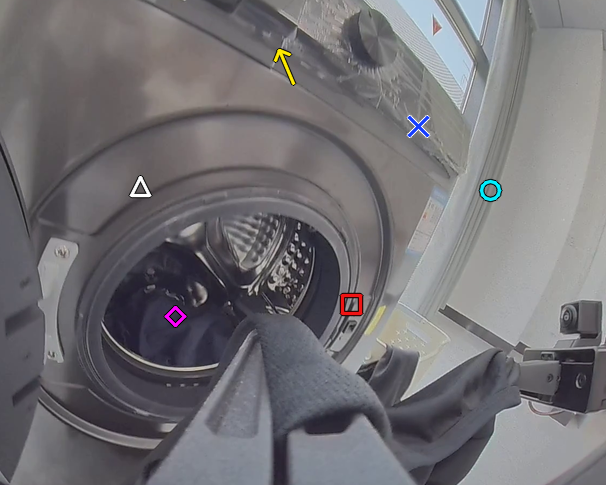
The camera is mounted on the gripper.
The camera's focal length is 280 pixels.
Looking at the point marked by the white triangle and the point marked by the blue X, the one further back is the point marked by the blue X.
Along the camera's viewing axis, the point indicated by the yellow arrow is 0.182 m out.
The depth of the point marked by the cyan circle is 1.984 m.
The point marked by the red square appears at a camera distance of 0.417 m.
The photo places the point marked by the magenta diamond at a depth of 0.451 m.
